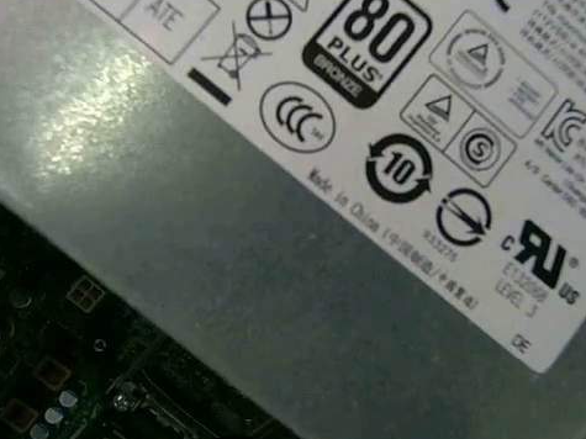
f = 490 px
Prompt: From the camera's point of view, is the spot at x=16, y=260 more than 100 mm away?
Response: Yes.

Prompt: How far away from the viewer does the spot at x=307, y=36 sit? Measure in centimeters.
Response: 4.7 cm or so.

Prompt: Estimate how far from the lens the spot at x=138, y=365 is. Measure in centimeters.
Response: I'd estimate 18.5 cm.

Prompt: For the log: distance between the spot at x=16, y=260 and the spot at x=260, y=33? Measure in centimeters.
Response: 17.0 cm

